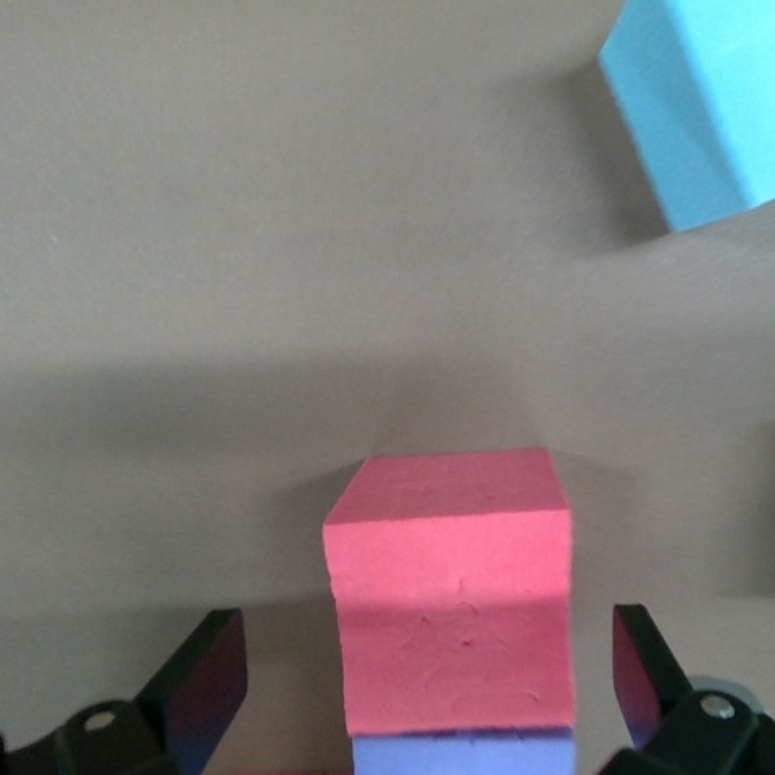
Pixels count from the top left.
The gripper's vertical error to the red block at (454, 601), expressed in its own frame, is 1 cm up.
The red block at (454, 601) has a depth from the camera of 15 cm.
